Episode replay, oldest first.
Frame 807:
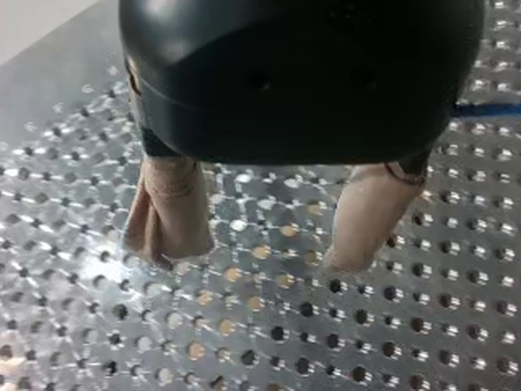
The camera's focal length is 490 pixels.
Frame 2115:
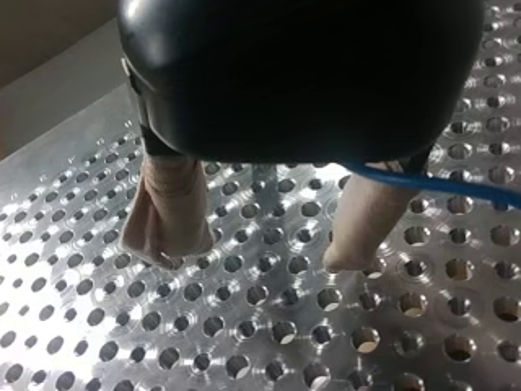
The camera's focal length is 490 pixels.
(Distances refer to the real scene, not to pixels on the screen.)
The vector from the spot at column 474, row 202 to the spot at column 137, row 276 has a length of 140 mm.
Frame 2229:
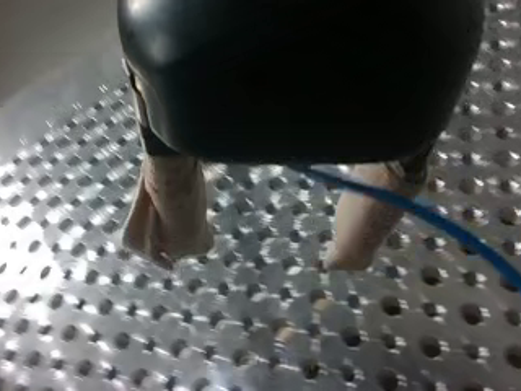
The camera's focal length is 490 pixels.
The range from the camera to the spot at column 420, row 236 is 205 mm.
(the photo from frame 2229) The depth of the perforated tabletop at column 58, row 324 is 229 mm.
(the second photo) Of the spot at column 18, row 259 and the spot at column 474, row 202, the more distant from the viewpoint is the spot at column 18, row 259.
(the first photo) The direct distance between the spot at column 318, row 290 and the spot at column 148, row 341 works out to 93 mm.
